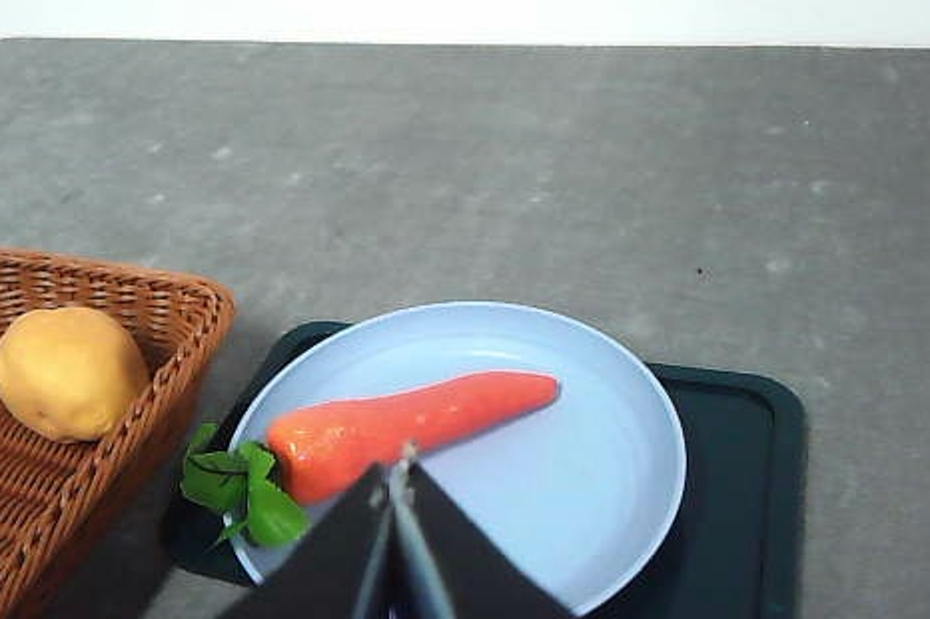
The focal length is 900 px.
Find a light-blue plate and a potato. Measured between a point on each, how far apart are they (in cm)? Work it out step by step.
Light-blue plate: pixel (587, 498), depth: about 38.7 cm
Potato: pixel (68, 368), depth: about 42.2 cm
Offset across the image: about 24.1 cm
Depth offset = 42.2 - 38.7 = 3.5 cm
Total distance = sqrt(offset across the image^2 + depth offset^2) = sqrt(24.1^2 + 3.5^2) = 24.4 cm
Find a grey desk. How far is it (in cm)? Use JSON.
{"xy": [857, 196], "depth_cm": 53.0}
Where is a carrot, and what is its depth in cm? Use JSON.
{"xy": [388, 428], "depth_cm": 39.6}
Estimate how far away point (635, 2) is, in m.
0.71
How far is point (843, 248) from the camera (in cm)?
49.7
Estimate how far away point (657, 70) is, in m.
0.69
